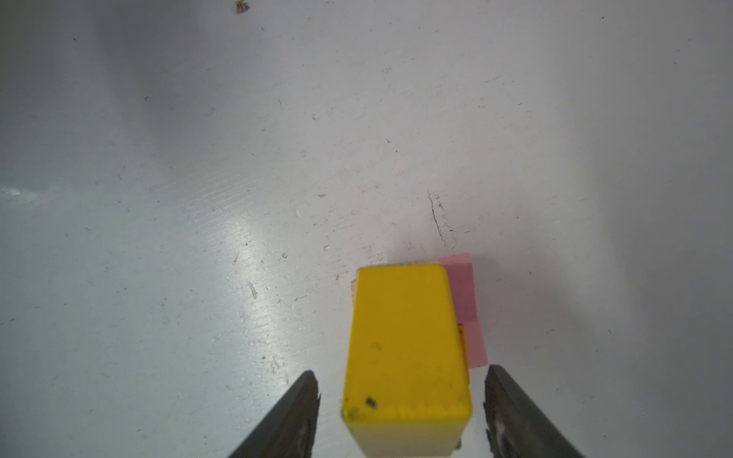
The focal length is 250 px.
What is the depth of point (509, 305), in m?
0.167
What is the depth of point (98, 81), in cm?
18.7
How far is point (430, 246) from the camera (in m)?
0.171
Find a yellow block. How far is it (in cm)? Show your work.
Position in the image: (406, 407)
Opposite edges: (348, 361), (463, 360)
Apparent size = sqrt((463 - 348)^2 + (361 - 360)^2) = 115 px
Real size ≈ 3.4 cm
Depth = focal length * real size / apparent size = 250 * 3.4 / 115 = 7.4 cm
